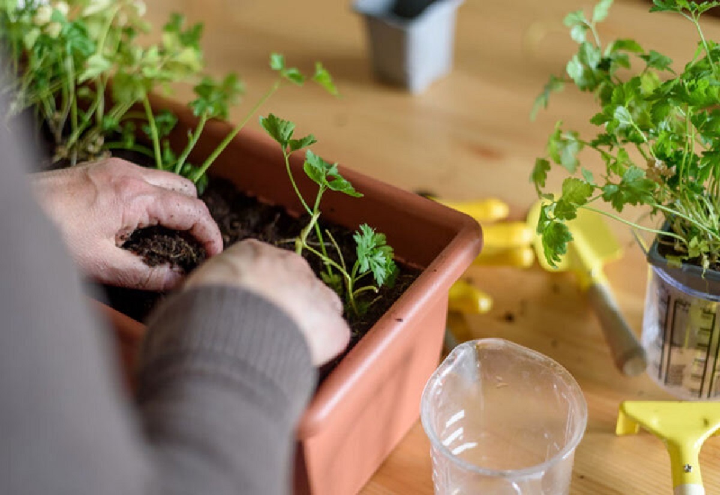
What distance is the yellow garden trowel at [596, 284] from the camera at?
A: 103.5 centimetres
B: 23.6 centimetres
C: 216.8 centimetres
D: 49.4 centimetres
Answer:
A
is the spot at pixel [479, 129] more distant from the lens than the spot at pixel [500, 330]
A: Yes
B: No
Answer:
A
What's the spatial distance between the yellow garden trowel at [596, 284] and the spot at pixel [479, 129]?
A: 7.6 centimetres
B: 13.9 centimetres
C: 25.4 centimetres
Answer:
C
Please tell me the depth of the spot at pixel [695, 200] as seen from the camera.
A: 87.3 centimetres
B: 131.6 centimetres
Answer:
A
what is distance between the spot at pixel [695, 200] and the spot at pixel [354, 213]
A: 25.4 centimetres
B: 10.9 centimetres
C: 16.6 centimetres
Answer:
A
How far is the spot at pixel [354, 213] from me, looking through this camera?
A: 200.6 centimetres
B: 97.4 centimetres
C: 47.3 centimetres
D: 23.0 centimetres
Answer:
B
